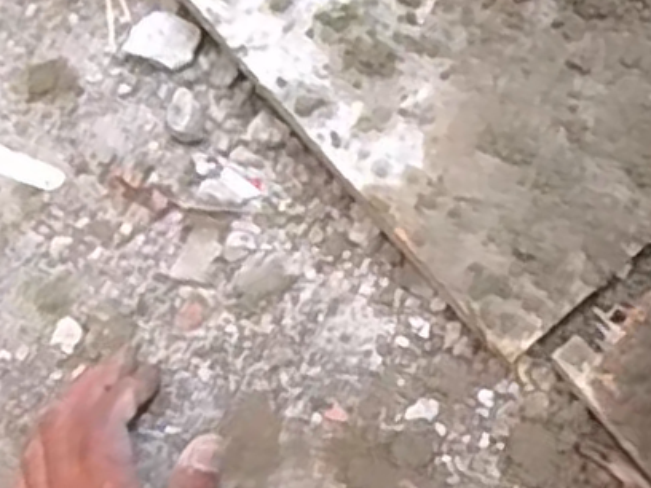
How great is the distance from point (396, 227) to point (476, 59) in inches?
4.40

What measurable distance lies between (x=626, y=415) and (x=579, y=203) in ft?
0.395

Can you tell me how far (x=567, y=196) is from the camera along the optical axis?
55.4cm

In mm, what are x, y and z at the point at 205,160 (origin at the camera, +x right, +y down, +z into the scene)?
(-73, -52, 650)

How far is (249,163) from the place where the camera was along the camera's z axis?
644mm

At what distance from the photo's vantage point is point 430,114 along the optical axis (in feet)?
1.907

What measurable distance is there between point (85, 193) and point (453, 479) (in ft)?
0.945

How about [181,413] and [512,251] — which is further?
[181,413]

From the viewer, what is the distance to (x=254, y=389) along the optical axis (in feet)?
1.984

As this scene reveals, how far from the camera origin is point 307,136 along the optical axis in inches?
23.40

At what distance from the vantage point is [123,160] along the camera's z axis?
659 millimetres

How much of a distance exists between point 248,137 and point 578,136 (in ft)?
0.676

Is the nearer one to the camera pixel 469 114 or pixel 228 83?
pixel 469 114

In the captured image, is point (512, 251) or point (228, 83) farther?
point (228, 83)

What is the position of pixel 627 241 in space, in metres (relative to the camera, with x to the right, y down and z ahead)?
(0.166, -0.002, 0.541)

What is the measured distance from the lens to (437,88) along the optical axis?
58.6cm

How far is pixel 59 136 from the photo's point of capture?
0.668 meters

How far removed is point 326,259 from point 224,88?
128 millimetres

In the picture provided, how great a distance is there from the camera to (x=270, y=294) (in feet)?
2.036

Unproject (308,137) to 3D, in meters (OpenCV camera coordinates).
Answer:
(-0.009, -0.061, 0.594)

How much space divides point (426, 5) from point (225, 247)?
0.622ft
